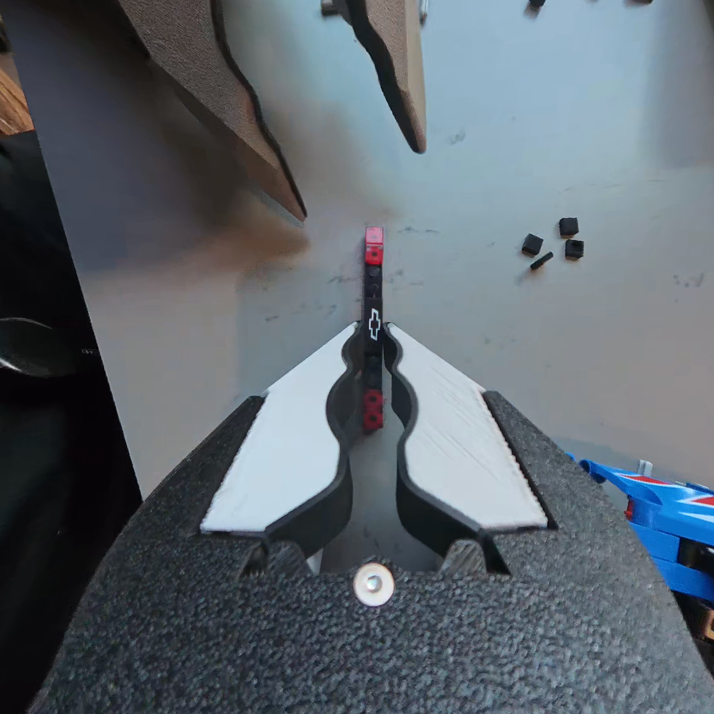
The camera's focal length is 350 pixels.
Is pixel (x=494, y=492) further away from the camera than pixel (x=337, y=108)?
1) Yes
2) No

2

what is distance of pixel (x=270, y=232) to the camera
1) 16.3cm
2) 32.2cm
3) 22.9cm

1

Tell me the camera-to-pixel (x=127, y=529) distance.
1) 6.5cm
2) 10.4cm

1

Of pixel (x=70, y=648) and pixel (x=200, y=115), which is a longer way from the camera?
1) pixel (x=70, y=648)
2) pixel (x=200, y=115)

2

